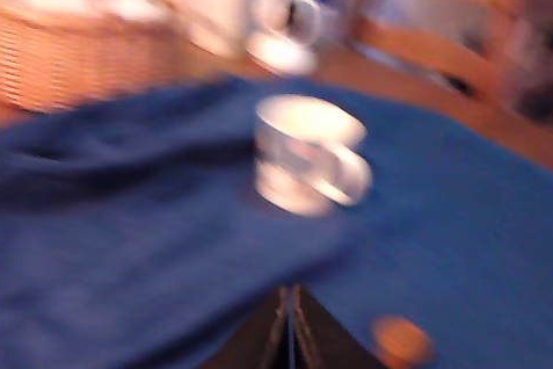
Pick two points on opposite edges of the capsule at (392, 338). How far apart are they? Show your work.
True span ≈ 4.1 cm
Edge pixels: (374, 324), (424, 363)
Span in the image = √((424 - 374)² + (363 - 324)²) = 63 px
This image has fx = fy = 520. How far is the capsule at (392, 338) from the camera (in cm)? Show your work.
Depth = focal length · true span / span in the image = 520 · 4.1 / 63 = 33.8 cm
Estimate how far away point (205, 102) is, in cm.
61.0
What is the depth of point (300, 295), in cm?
12.3
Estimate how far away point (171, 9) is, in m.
0.588
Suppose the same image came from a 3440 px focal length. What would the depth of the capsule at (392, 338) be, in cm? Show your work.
Depth = focal length · true span / span in the image = 3440 · 4.1 / 63 = 223.9 cm
